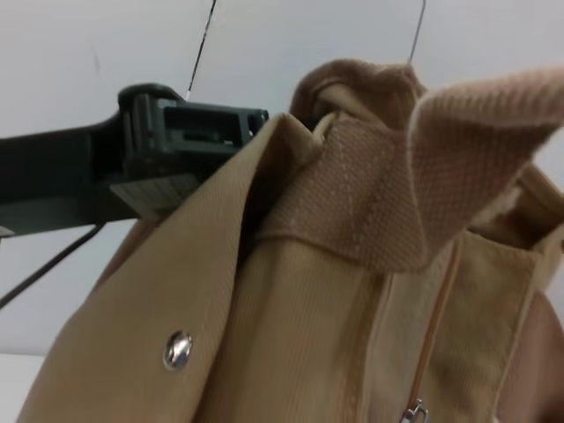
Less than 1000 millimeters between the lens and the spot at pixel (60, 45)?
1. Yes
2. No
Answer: 1
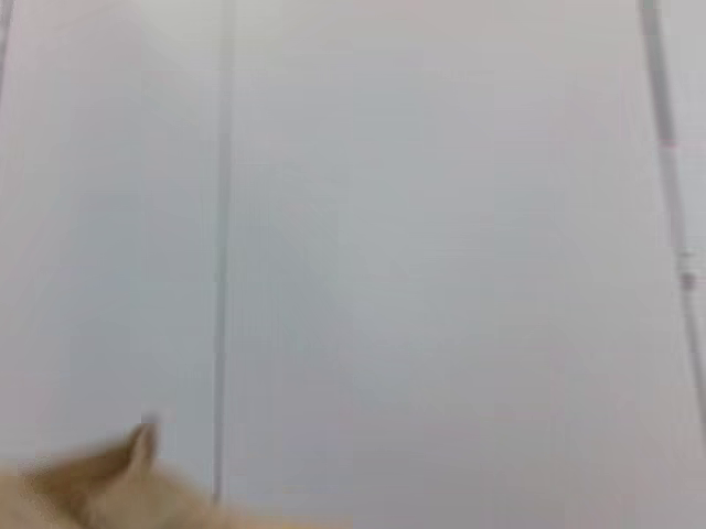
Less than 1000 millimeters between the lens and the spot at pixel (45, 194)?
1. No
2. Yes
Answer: 2
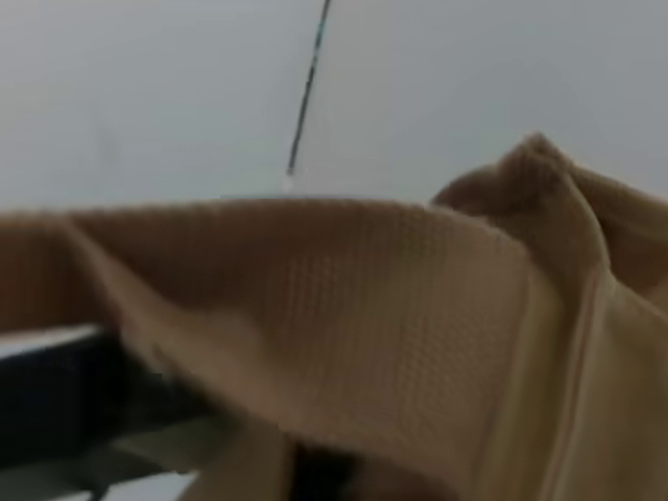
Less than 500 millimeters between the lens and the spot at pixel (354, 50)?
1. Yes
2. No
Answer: 2
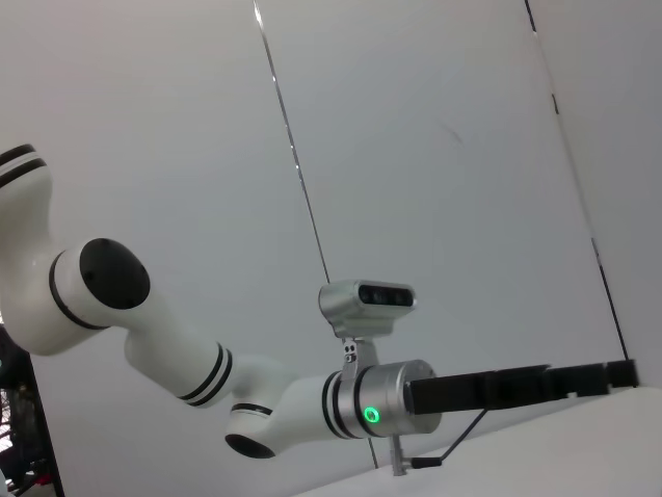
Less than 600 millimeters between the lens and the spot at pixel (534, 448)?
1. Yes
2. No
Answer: 2
